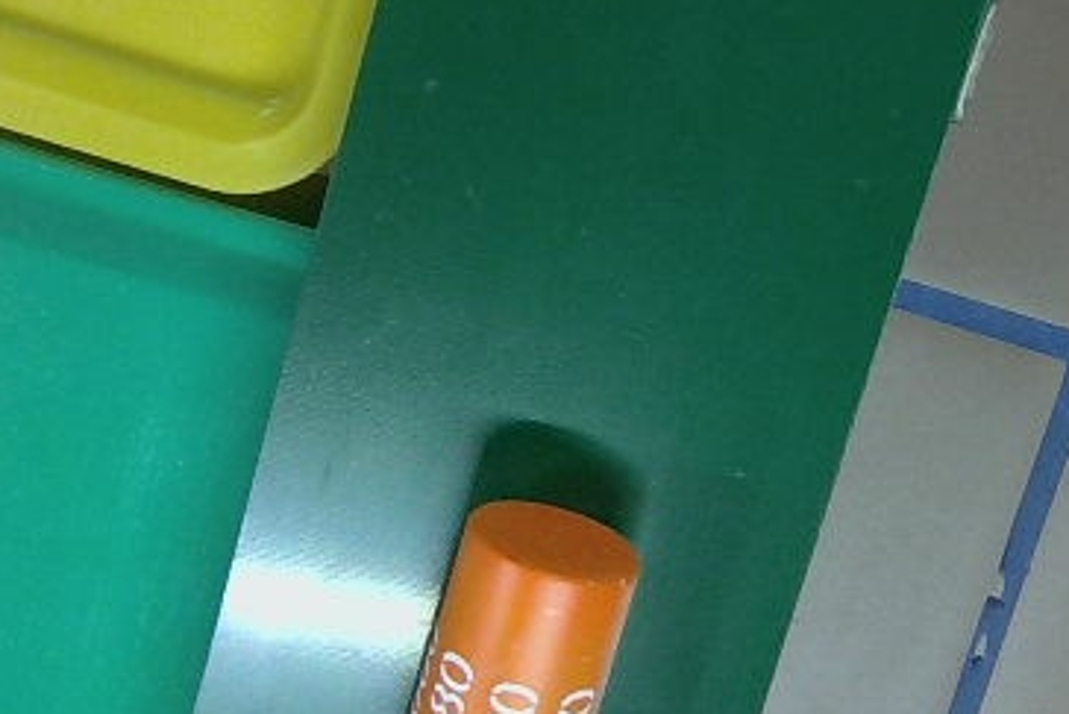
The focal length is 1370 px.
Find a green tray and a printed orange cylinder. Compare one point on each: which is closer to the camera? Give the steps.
Green tray: pixel (33, 345), depth: about 41.9 cm
Printed orange cylinder: pixel (530, 624), depth: about 33.6 cm
Depths: 33.6 < 41.9
Closer: printed orange cylinder
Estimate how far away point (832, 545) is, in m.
0.45
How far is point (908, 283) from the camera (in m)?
0.43
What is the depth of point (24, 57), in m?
0.39
